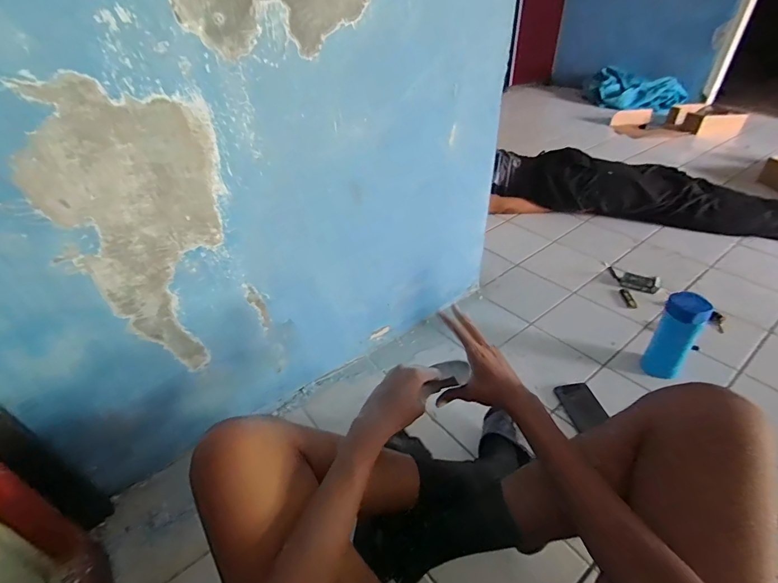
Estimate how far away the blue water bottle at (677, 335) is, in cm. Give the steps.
Edges: (696, 293), (653, 376)
Physical size ≈ 20.4 cm
Size in the image = √((696 − 653)² + (376 − 293)²) = 93 px
Focal length ≈ 400 px
Distance = focal length × physical size ÷ size in the image = 400 × 20.4 ÷ 93 = 87.7 cm
